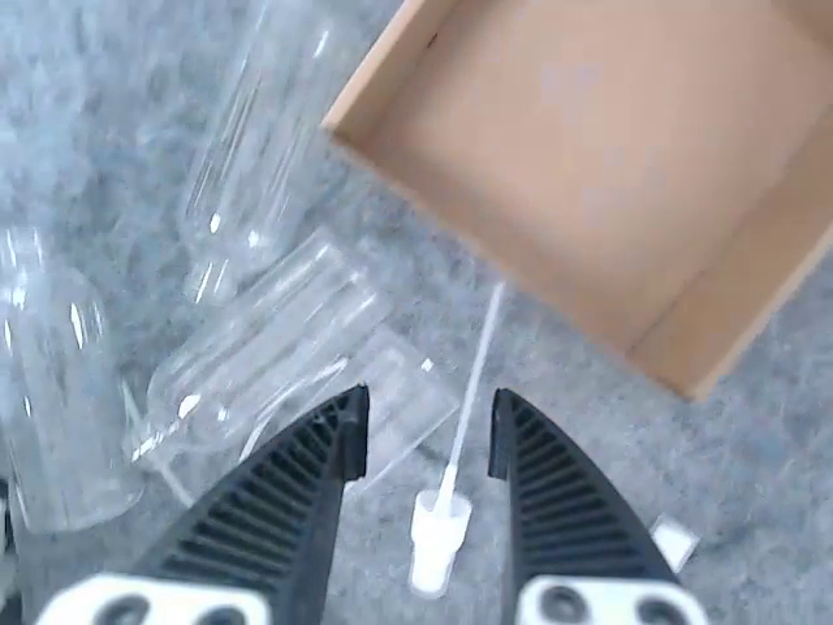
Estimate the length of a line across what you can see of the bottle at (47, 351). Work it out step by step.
Physical size: about 12.9 cm
Opposite edges: (19, 229), (88, 527)
Size in pixels = sqrt((88 - 19)^2 + (527 - 229)^2) = 306 px
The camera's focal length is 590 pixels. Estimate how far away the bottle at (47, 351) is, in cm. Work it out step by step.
Distance = focal length * physical size / size in pixels = 590 * 12.9 / 306 = 24.9 cm
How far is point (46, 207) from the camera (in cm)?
23.6
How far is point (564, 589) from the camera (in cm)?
7.6
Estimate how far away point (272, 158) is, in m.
0.239
